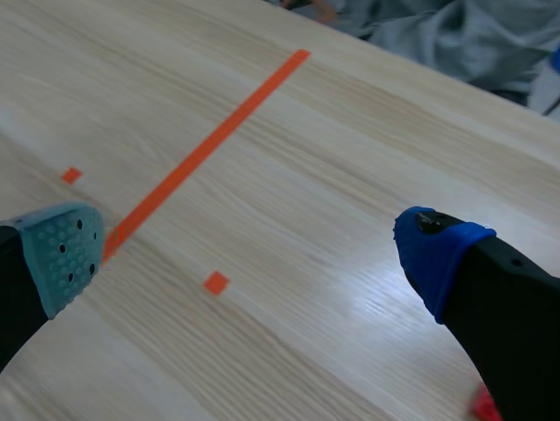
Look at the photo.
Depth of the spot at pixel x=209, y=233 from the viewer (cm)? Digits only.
37.5
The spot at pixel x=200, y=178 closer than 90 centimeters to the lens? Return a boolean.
True
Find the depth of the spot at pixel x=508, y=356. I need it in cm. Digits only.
7.2
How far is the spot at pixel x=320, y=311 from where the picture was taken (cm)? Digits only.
33.7
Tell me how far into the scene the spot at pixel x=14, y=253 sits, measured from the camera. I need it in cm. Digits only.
7.9
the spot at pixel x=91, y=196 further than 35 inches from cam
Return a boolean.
False
